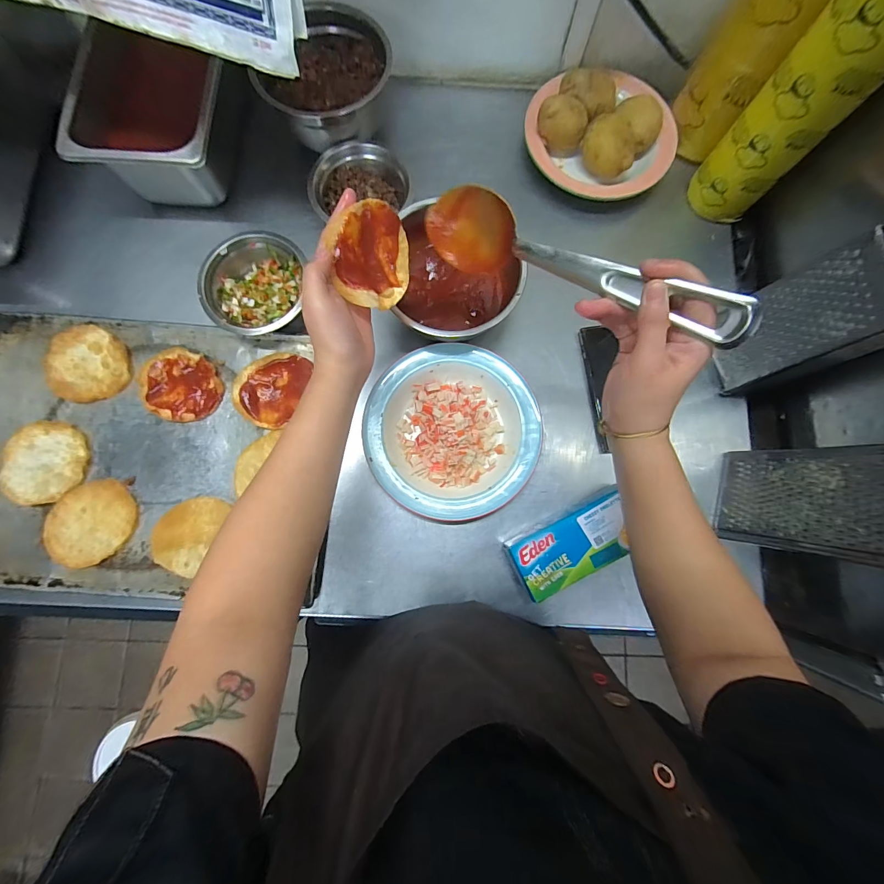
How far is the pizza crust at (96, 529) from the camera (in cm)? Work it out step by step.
Edges: (43, 524), (138, 523)
Actual size ≈ 11.4 cm
Apparent size = √((138 - 43)² + (524 - 523)²) = 95 px
Focal length ≈ 370 px
Depth = focal length · actual size / apparent size = 370 · 11.4 / 95 = 44.4 cm
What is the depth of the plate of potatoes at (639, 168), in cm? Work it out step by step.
Edges: (523, 136), (677, 136)
Actual size ≈ 21.4 cm
Apparent size = 677 - 523 = 154 px
Depth = focal length · actual size / apparent size = 370 · 21.4 / 154 = 51.4 cm
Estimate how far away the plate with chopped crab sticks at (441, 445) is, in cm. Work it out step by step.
Edges: (361, 433), (542, 433)
Actual size ≈ 22.3 cm
Apparent size = 542 - 361 = 181 px
Depth = focal length · actual size / apparent size = 370 · 22.3 / 181 = 45.6 cm
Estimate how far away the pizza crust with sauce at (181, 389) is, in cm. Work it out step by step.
Edges: (139, 385), (224, 385)
Actual size ≈ 10.9 cm
Apparent size = 224 - 139 = 85 px
Depth = focal length · actual size / apparent size = 370 · 10.9 / 85 = 47.4 cm
